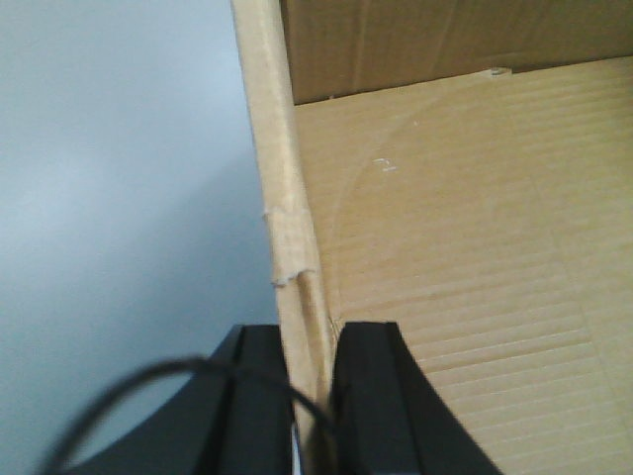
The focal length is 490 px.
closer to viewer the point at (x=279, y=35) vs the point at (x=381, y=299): the point at (x=279, y=35)
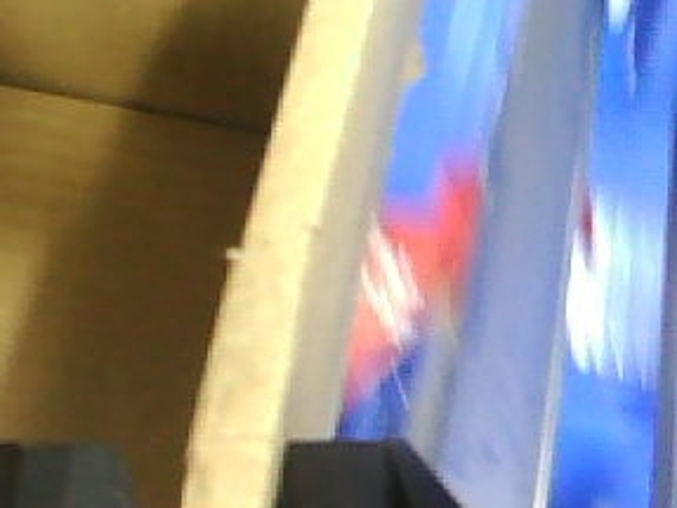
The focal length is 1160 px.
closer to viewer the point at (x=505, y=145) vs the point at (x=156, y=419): the point at (x=156, y=419)
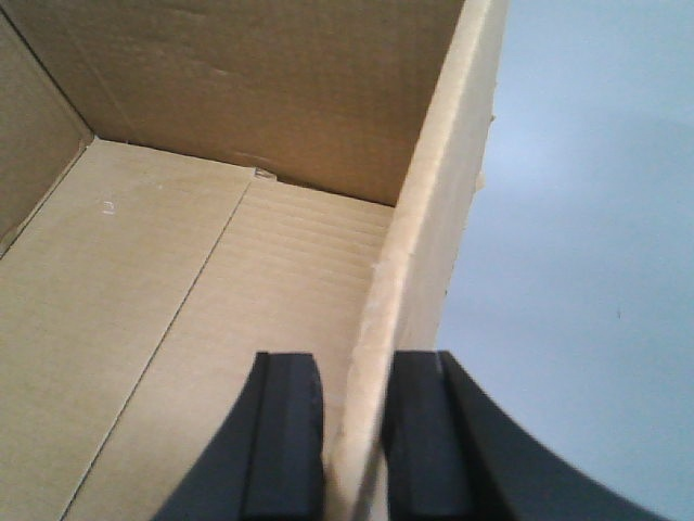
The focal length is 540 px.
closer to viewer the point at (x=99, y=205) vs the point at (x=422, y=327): the point at (x=422, y=327)
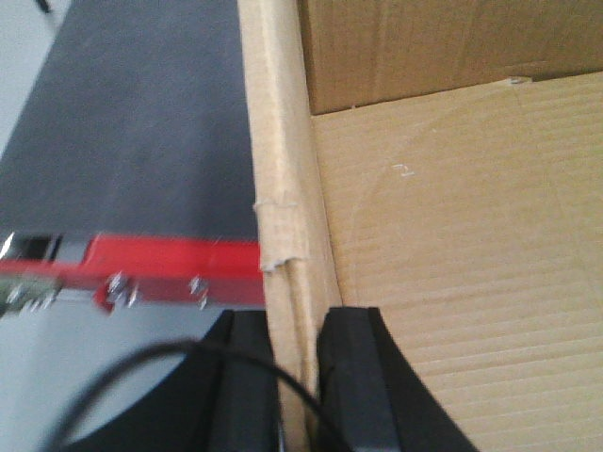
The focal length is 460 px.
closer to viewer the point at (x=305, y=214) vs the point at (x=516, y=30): the point at (x=305, y=214)
